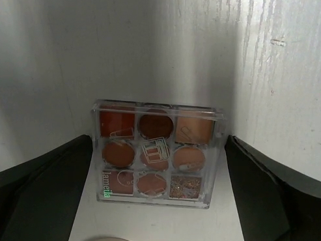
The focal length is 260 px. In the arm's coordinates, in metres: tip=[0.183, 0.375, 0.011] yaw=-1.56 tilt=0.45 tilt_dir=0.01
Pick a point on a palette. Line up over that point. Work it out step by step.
Palette: at (155, 152)
Where the gripper would land: (158, 141)
Error right in the picture ≈ -0.001 m
Error up in the picture ≈ -0.003 m
Picture right, in the arm's axes = (cos(yaw), sin(yaw)) = (cos(-1.56), sin(-1.56)) = (0.011, -1.000)
Picture up, in the arm's axes = (-sin(yaw), cos(yaw)) = (1.000, 0.011)
Move = error right * picture right + error up * picture up = -0.001 * (0.011, -1.000) + (-0.003) * (1.000, 0.011) = (-0.003, 0.001) m
Goal = tip + move = (0.183, 0.375) + (-0.003, 0.001) = (0.180, 0.376) m
Length of the move = sqrt((-0.003)^2 + 0.001^2) = 0.003 m
Lined up before the move (within 0.02 m)? 0.003 < 0.02, so yes
